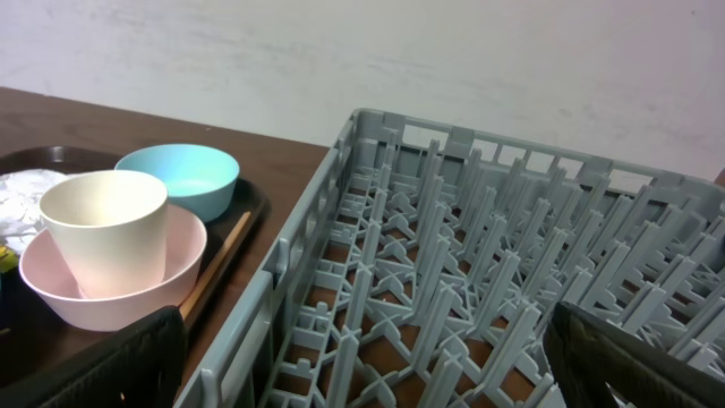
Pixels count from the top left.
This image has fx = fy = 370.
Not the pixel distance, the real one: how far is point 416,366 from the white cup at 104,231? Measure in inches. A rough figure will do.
~9 inches.

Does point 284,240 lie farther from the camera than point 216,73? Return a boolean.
False

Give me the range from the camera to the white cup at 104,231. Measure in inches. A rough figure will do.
~9 inches.

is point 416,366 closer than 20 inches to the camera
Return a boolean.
True

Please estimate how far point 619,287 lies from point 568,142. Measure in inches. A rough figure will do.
~11 inches.

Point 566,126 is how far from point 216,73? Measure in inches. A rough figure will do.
~22 inches.

